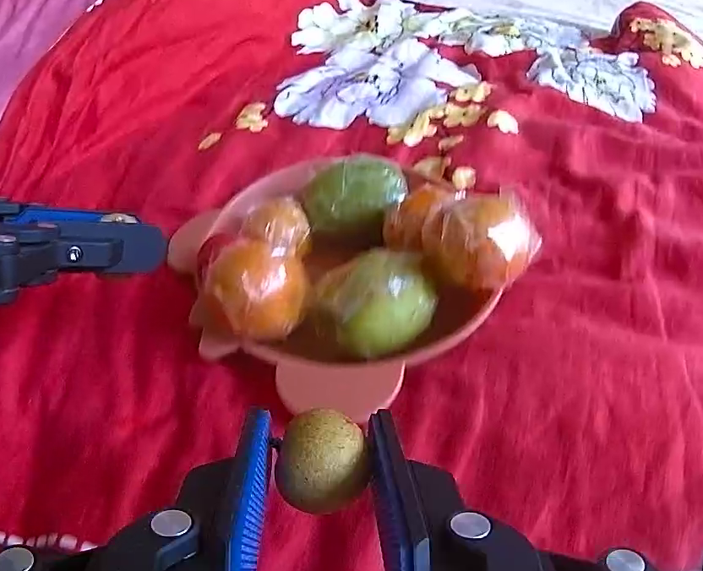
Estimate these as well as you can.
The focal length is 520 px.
Question: How much farther away does the point at column 14, row 80 sit than the point at column 262, row 246, in metres? Format: JSON
Answer: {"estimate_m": 0.164}

Question: How much farther away does the point at column 305, row 240 sit than the point at column 149, row 416, in metres? Format: JSON
Answer: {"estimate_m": 0.049}

Question: How much farther away does the point at column 92, row 317 sit than the point at column 569, row 480, in metres? Format: JSON
Answer: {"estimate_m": 0.102}

Question: how far is it the point at column 92, row 317 to the point at column 181, row 290
Measure in metres. Format: JSON
Answer: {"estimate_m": 0.054}

Question: Need depth of the point at column 181, row 290 from the camera. Measure in metres. Format: JSON
Answer: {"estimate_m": 0.249}

Question: dist the point at column 14, row 80 to the point at column 149, row 416, in metres? Format: JSON
Answer: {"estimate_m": 0.360}

Question: Measure the straight-line distance from the point at column 569, row 480 to the point at column 305, row 240. Measure in metres. Format: JSON
Answer: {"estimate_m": 0.165}

